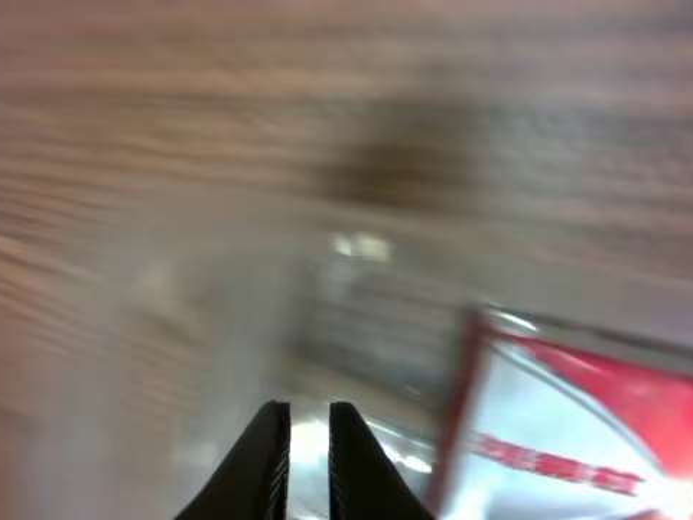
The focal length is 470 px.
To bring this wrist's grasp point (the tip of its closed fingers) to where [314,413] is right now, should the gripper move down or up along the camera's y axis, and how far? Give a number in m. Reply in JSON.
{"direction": "down", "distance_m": 0.019}

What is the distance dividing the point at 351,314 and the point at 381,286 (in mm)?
14

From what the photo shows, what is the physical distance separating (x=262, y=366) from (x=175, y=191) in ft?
0.226

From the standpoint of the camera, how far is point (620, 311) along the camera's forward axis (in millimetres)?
142

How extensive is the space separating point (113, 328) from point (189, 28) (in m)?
0.112

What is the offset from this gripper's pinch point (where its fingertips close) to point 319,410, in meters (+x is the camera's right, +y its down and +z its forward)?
(0.000, 0.018, 0.069)

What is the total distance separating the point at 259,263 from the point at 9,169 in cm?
10.8

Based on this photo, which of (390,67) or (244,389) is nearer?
(390,67)

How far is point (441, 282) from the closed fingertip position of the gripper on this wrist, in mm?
72

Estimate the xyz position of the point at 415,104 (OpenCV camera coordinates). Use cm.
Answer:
(2.0, -4.6, 14.2)

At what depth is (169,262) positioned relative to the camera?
0.164 m

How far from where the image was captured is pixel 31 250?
0.569 ft

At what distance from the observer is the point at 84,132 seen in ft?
0.529

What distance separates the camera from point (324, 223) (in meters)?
0.152

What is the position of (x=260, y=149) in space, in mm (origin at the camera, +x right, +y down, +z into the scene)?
(-28, -36, 152)

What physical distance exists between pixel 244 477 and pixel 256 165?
0.110 m

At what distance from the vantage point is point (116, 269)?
0.552ft

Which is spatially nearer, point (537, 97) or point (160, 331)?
point (537, 97)

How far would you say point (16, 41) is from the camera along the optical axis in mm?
160

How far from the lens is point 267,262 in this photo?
158mm

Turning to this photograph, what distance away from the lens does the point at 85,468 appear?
0.612 feet

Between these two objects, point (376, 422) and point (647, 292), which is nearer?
point (647, 292)

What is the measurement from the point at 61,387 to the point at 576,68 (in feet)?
0.702

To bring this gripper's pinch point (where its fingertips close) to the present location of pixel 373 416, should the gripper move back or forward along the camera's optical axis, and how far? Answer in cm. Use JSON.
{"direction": "forward", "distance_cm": 6.6}

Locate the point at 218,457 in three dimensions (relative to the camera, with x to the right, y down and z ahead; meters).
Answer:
(-0.049, 0.075, 0.174)
